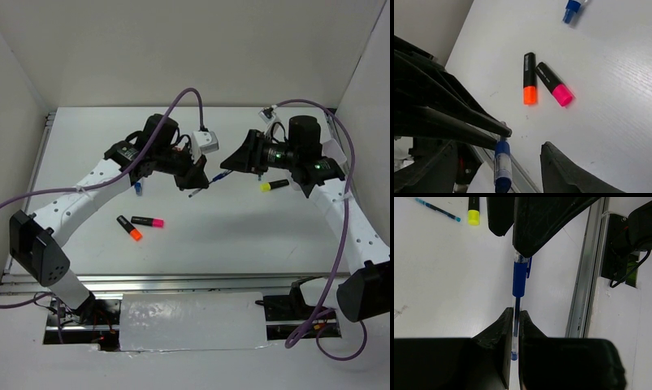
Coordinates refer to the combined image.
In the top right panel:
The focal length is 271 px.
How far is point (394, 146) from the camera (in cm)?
54.5
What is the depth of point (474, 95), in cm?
68.6
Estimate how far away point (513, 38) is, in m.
0.603
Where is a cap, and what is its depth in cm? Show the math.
Pixel: (572, 7)
Edge pixels: (565, 22), (575, 1)
Size in pixels = sqrt((575 - 565)^2 + (22 - 1)^2) = 23 px
Physical size: about 3.9 cm
Distance from the camera = focal length * physical size / size in pixels = 271 * 3.9 / 23 = 46.0 cm
